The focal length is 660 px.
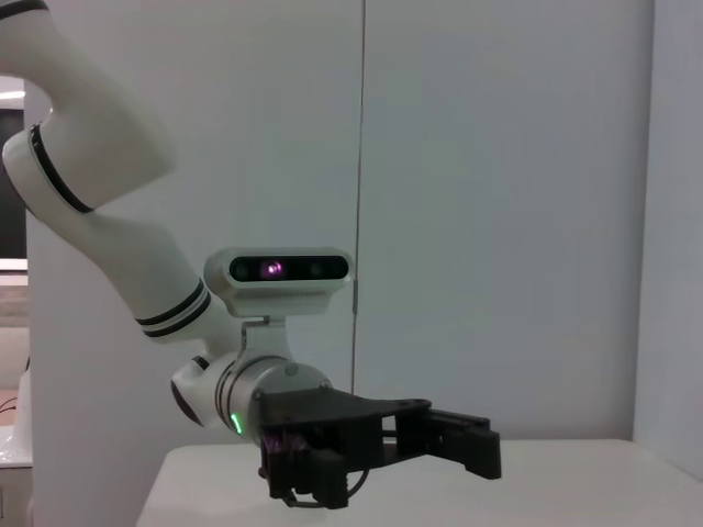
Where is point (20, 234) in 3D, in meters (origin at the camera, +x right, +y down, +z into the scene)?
(-2.428, -0.225, 4.817)

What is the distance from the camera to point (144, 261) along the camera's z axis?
476mm

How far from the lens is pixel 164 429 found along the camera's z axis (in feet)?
2.715

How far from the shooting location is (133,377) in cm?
81.5

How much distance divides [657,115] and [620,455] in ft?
1.370

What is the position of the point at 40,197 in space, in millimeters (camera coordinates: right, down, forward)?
(-205, -44, 431)

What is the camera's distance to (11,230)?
4807 millimetres

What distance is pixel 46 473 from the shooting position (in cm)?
82.1

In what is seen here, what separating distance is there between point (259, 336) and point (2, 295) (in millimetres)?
4504

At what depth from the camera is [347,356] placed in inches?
33.09

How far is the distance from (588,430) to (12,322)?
12.650 ft

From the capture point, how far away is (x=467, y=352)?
85.6cm

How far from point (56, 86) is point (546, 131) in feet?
1.972

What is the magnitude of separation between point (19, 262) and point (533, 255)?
15.805ft

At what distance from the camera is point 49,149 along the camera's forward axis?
42.1 cm

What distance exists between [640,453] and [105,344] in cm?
66.3

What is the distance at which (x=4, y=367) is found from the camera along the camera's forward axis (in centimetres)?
337.9

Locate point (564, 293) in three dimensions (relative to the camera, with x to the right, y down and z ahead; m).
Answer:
(0.264, 0.036, 0.861)
